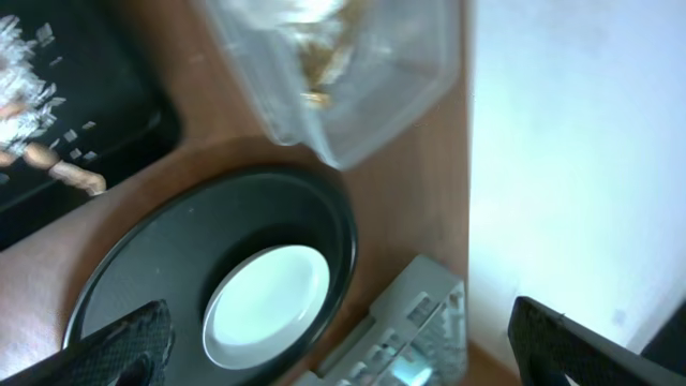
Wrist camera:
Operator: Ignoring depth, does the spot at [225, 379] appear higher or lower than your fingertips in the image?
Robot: The spot at [225, 379] is lower in the image.
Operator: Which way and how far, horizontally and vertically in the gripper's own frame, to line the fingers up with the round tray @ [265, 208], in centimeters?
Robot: It's 9.2 cm to the left and 12.1 cm down.
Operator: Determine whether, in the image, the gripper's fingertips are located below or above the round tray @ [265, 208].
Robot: The gripper's fingertips appear below the round tray @ [265, 208] in the image.
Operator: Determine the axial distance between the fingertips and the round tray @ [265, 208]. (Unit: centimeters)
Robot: Around 28.4 cm to go.
